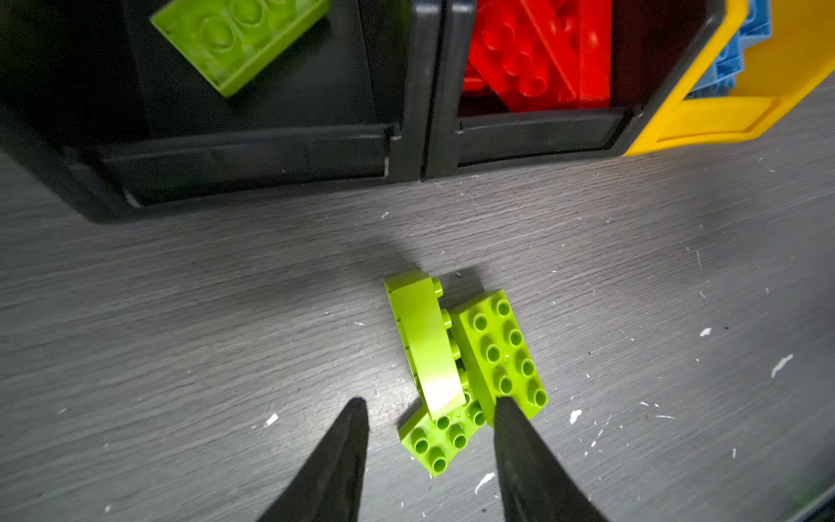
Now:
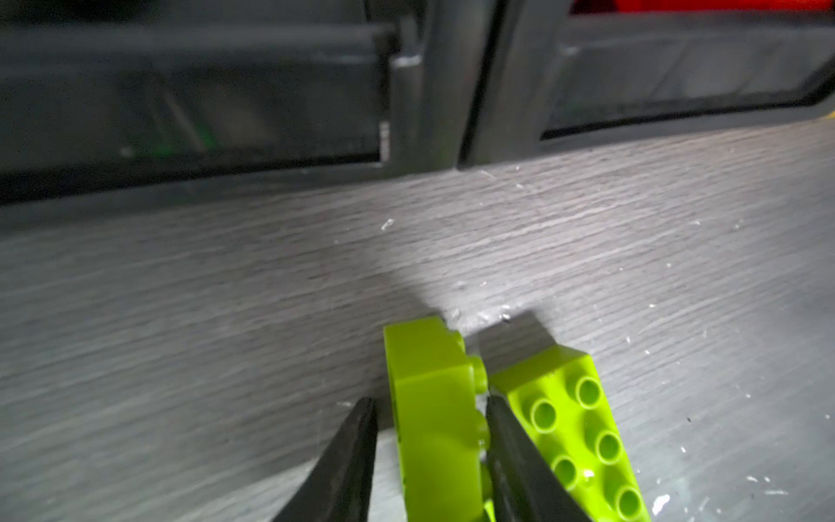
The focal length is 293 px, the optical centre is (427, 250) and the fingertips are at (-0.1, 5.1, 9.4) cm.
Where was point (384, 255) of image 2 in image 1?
[383, 232]
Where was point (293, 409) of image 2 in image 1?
[328, 324]
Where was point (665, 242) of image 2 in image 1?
[558, 230]
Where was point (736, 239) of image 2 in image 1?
[608, 230]
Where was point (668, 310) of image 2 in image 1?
[566, 275]
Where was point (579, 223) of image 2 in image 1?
[501, 217]
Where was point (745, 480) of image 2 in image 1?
[639, 404]
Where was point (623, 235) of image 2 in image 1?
[530, 225]
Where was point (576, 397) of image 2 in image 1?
[496, 311]
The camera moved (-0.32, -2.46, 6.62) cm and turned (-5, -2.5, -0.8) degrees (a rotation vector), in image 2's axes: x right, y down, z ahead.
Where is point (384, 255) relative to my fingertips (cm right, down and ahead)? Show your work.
In image 1: (383, 232)
Lens distortion: small
Without the rotation = (383, 232) rotated by (5, 2.5, 0.8) degrees = (396, 206)
Disparity in y = 206 - 255 = -49 px
Pixels from centre = 206 - 250 = -44 px
Depth = (focal length × move down - pixels from centre × move ahead) / disparity = (293 × (-2.46) - (-44) × 6.62) / (-49) = (-720.78 - (-291.28)) / (-49) = -429.5 / (-49) = 8.8 cm
Right of the camera = (x - centre x) × depth / focal length = (384 - 427) × 8.8 / 293 = -1.3 cm
Down from the camera = (y - centre y) × depth / focal length = (255 - 250) × 8.8 / 293 = 0.2 cm
Offset = (right, down, depth) - fingertips = (-1.3, 0.2, 8.8) - (-0.1, 5.1, 9.4) = (-1.2, -4.9, -0.6) cm
Is that point where the fingertips would close? no
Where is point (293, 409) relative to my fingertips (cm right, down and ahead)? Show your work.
In image 1: (328, 324)
Lens distortion: small
Without the rotation = (328, 324) rotated by (5, 2.5, 0.8) degrees = (343, 295)
Disparity in y = 295 - 409 = -114 px
Pixels from centre = 295 - 250 = 45 px
Depth = (focal length × move down - pixels from centre × move ahead) / disparity = (293 × (-2.46) - 45 × 6.62) / (-114) = (-720.78 - 297.9) / (-114) = -1018.68 / (-114) = 8.9 cm
Right of the camera ≈ -4.1 cm
Down from the camera ≈ 4.6 cm
Offset = (right, down, depth) - fingertips = (-4.1, 4.6, 8.9) - (-0.1, 5.1, 9.4) = (-4.0, -0.5, -0.5) cm
Is that point where the fingertips would close? maybe
